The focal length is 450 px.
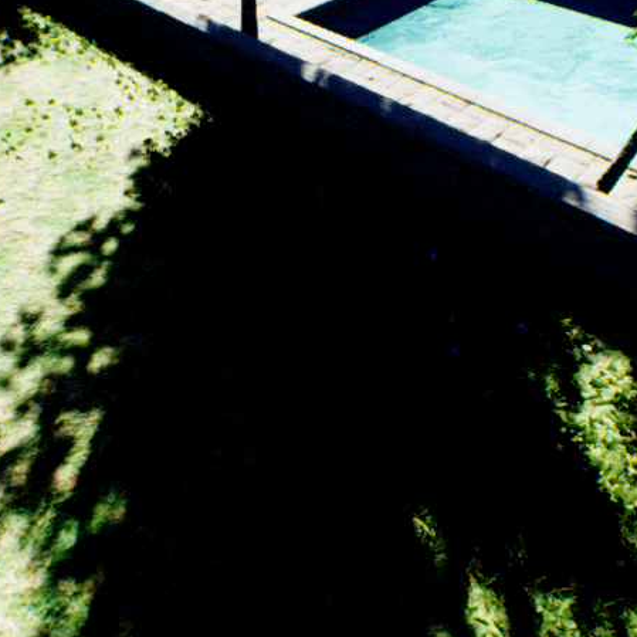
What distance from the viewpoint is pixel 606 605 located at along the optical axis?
124 inches

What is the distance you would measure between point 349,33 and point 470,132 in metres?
5.31

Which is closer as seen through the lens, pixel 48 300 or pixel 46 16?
pixel 48 300

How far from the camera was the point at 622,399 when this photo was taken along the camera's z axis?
403cm

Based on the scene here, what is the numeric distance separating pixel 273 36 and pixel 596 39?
8968 mm

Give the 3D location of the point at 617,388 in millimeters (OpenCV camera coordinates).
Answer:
(2510, 584, 4138)

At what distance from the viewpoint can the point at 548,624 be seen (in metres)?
3.04

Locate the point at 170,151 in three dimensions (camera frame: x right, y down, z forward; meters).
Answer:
(-1.93, -2.16, 5.64)

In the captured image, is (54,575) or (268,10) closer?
(54,575)

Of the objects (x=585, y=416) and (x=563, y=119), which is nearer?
(x=585, y=416)

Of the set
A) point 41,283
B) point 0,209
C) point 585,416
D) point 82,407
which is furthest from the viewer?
point 0,209

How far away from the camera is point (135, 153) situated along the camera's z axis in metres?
5.55

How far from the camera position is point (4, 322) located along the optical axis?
393cm

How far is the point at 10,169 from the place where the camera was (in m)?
5.19

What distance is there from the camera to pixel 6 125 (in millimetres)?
5713

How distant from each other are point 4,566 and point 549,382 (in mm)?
4321

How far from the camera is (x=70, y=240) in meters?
4.59

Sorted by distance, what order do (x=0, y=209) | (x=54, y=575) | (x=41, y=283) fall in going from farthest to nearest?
1. (x=0, y=209)
2. (x=41, y=283)
3. (x=54, y=575)

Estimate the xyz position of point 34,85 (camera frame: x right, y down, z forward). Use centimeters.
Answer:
(-427, -349, 635)

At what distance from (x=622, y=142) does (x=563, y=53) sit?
378cm

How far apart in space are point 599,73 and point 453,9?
164 inches

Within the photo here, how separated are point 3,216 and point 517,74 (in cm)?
1308

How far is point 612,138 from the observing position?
10594mm
